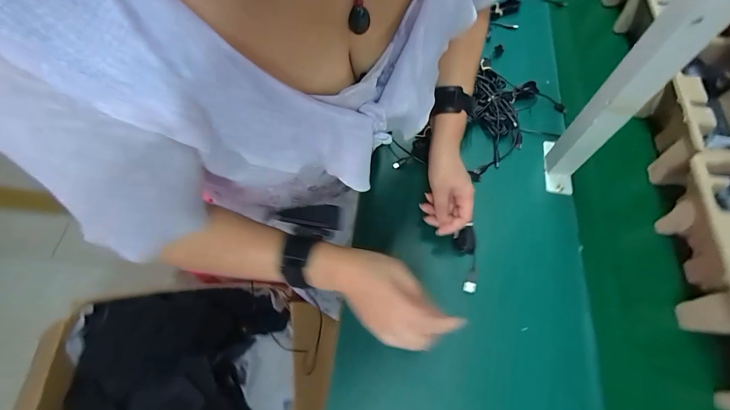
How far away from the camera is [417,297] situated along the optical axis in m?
0.33

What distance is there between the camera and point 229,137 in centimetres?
22.1

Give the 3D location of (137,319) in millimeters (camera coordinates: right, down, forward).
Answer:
(-627, 314, 892)

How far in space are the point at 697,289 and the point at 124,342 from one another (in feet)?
3.99

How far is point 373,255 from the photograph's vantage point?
340 millimetres

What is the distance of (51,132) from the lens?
159mm

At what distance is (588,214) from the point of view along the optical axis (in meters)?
0.59

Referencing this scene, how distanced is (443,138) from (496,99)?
209 millimetres

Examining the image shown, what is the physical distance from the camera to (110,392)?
2.666ft

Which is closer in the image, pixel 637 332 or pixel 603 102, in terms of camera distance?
pixel 603 102

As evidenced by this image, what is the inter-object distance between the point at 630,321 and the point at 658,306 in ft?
0.14

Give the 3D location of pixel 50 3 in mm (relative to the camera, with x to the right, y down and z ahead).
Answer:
(-120, -77, 124)

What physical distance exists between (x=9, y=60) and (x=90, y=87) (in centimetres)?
2.4

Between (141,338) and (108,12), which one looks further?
(141,338)

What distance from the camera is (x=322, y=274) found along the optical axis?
1.096ft

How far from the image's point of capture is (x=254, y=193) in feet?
1.49

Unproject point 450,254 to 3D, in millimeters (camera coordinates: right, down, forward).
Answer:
(130, 75, 491)

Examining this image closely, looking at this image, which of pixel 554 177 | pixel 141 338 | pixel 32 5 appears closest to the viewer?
pixel 32 5

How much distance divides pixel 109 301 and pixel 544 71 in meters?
1.24

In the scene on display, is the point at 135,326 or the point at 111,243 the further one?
the point at 135,326

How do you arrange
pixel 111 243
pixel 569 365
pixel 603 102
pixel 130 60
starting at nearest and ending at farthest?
1. pixel 130 60
2. pixel 111 243
3. pixel 603 102
4. pixel 569 365

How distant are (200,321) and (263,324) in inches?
6.04

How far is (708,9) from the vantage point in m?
0.28
